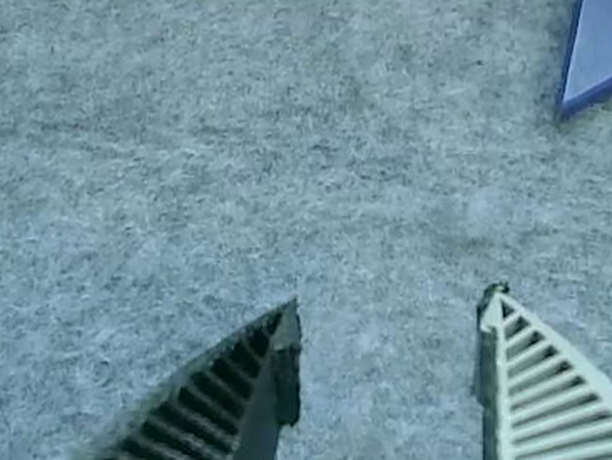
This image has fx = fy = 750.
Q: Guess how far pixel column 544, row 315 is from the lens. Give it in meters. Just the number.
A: 0.189
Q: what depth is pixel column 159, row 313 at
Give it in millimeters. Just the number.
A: 202
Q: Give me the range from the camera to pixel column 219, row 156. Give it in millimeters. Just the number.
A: 219
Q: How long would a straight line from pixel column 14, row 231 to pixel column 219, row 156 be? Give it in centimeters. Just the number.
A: 6.1
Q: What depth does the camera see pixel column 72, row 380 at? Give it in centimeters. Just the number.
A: 19.8
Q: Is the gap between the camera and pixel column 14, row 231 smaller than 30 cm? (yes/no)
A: Yes.
